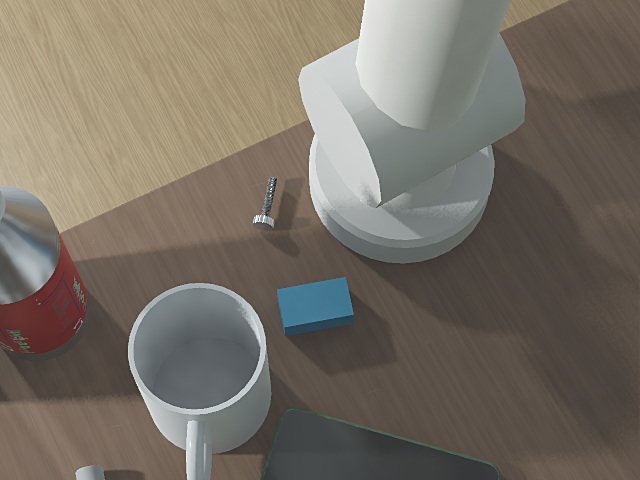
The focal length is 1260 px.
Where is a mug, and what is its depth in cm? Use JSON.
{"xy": [201, 370], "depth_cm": 81.5}
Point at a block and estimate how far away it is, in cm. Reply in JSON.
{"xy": [315, 306], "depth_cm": 81.8}
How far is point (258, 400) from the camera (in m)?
0.753
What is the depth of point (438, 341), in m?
0.828
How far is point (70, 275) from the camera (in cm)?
76.5
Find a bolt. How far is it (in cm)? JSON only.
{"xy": [264, 217], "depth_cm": 84.6}
